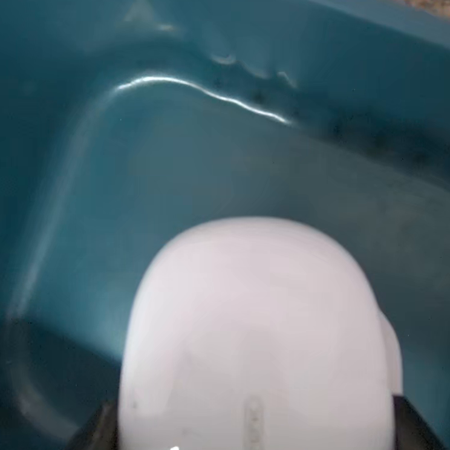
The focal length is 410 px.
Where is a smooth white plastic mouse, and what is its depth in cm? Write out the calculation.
Pixel: (256, 426)
Opposite edges: (120, 385), (391, 387)
Apparent size = √((391 - 120)² + (387 - 385)²) = 271 px
Physical size ≈ 5.6 cm
Depth = focal length × physical size / apparent size = 410 × 5.6 / 271 = 8.5 cm
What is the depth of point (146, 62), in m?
0.15
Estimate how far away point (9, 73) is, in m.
0.12
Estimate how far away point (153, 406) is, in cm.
7.9
